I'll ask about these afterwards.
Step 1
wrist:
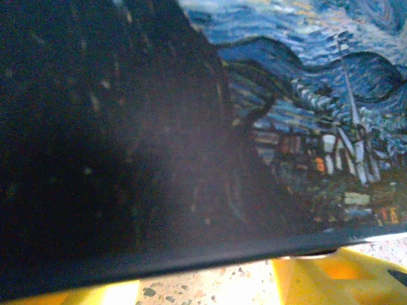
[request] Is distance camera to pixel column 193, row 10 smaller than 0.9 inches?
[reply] No
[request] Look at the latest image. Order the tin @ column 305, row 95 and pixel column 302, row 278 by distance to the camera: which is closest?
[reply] The nearer one is the tin @ column 305, row 95.
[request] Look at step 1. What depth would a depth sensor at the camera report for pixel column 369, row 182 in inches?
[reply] Close to 1.9 inches.
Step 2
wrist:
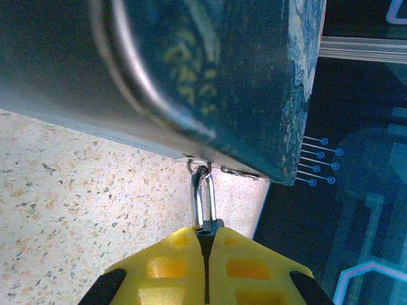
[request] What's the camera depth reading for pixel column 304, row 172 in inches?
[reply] About 25.1 inches from the camera.
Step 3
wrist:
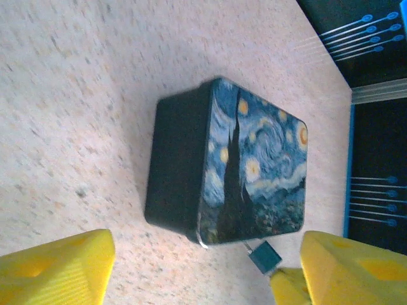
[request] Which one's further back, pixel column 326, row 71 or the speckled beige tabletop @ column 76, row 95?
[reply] Pixel column 326, row 71, by depth.
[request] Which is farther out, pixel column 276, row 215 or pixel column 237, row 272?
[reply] It would be pixel column 237, row 272.
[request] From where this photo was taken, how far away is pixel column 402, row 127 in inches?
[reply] I'd say 26.2 inches.
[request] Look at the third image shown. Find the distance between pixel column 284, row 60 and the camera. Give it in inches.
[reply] About 16.9 inches from the camera.
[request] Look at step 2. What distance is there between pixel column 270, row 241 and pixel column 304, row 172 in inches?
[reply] About 7.7 inches, straight-line.
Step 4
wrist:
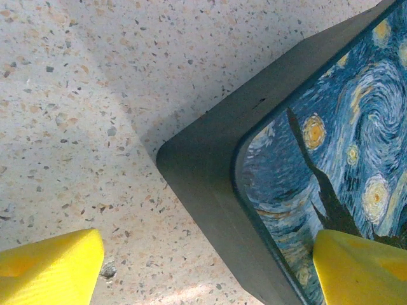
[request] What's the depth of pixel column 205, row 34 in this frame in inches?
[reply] 6.1 inches, roughly.
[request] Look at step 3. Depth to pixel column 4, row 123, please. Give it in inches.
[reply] Looks like 6.2 inches.
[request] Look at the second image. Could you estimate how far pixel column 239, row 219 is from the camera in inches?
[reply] Roughly 16.7 inches.
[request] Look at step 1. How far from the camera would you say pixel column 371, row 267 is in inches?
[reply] It's about 2.5 inches away.
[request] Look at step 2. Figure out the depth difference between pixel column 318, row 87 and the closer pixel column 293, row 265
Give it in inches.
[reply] by 23.9 inches
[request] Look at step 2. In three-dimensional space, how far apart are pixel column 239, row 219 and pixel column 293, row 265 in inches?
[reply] It's about 14.7 inches.
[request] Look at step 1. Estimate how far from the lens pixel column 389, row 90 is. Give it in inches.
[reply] The depth is 2.4 inches.
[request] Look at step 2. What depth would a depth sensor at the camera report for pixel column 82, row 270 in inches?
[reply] 5.4 inches, roughly.
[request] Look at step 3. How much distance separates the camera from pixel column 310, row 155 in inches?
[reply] Depth: 19.3 inches.
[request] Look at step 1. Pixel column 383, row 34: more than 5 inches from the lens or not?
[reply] No
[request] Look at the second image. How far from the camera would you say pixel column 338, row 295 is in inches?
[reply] I'd say 21.7 inches.
